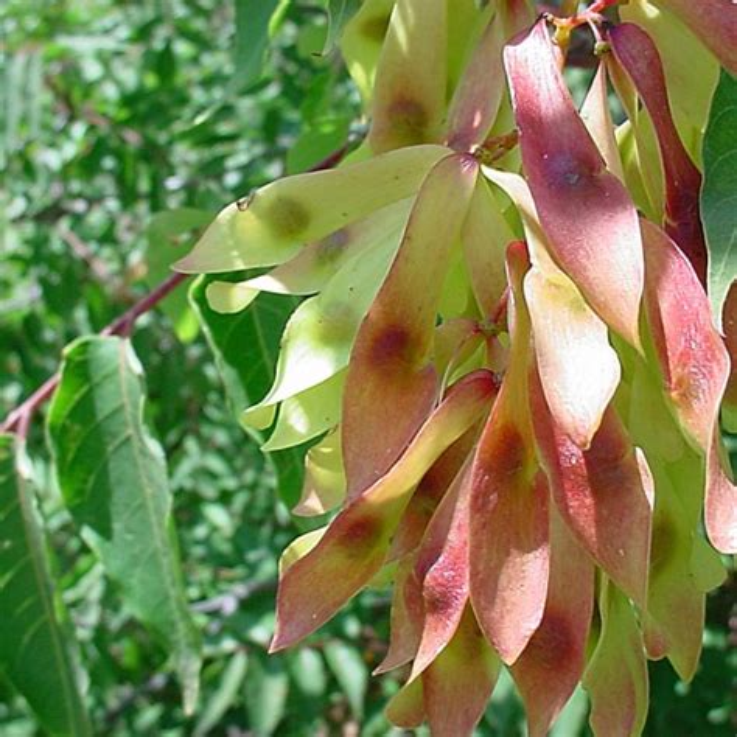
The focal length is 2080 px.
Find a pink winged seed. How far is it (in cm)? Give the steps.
Position in the image: (510, 501)
Edge pixels: (507, 663), (516, 243)
Size in the image = √((516 − 507)² + (663 − 243)²) = 420 px
Physical size ≈ 3.7 cm
Depth = focal length × physical size ÷ size in the image = 2080 × 3.7 ÷ 420 = 18.3 cm
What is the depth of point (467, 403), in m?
0.19
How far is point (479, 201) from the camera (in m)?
0.20
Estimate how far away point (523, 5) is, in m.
0.23
